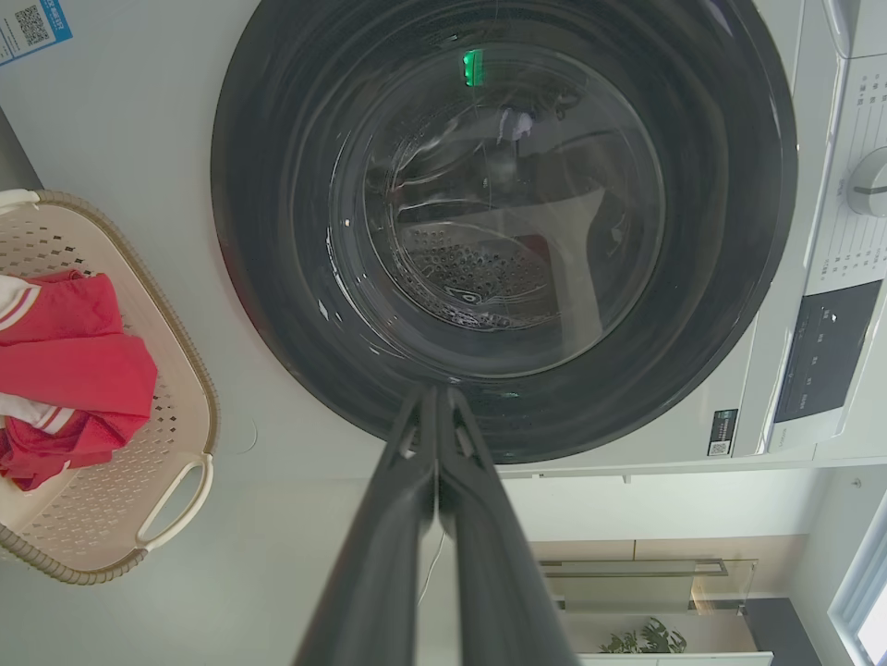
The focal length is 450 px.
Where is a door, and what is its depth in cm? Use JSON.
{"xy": [267, 232], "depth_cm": 38.0}
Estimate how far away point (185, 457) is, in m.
0.42
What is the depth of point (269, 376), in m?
0.50
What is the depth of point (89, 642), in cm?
45.6
